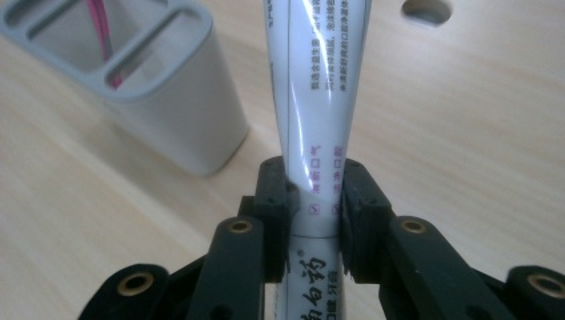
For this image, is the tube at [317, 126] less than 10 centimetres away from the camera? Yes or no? yes
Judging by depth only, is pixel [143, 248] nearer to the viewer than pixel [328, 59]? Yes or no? no
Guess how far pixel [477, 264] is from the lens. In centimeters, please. about 19.6 centimetres
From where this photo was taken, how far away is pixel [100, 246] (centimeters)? about 23.9 centimetres
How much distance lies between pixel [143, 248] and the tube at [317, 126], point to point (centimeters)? about 21.3 centimetres
